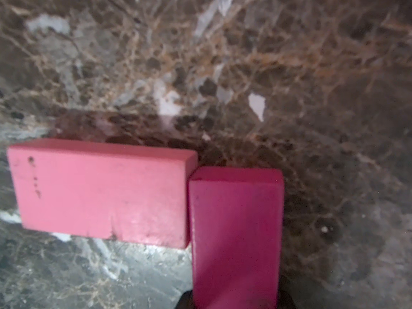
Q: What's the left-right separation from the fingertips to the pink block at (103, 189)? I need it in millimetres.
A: I'd say 42 mm to the left.
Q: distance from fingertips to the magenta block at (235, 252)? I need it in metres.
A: The fingertips are 0.030 m from the magenta block at (235, 252).
